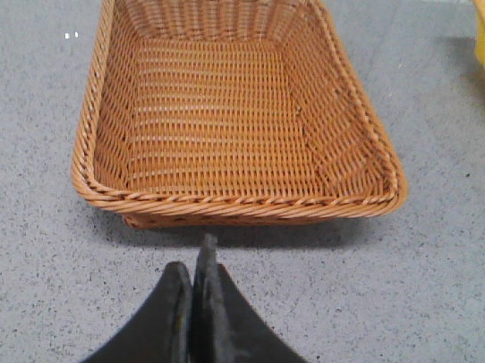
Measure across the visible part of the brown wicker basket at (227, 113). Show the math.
Actual size ≈ 24.1 cm
Edge pixels: (81, 113), (374, 113)
Size in the image = 374 - 81 = 293 px
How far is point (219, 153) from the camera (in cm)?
40.3
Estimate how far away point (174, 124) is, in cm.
42.6
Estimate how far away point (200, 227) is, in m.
0.362
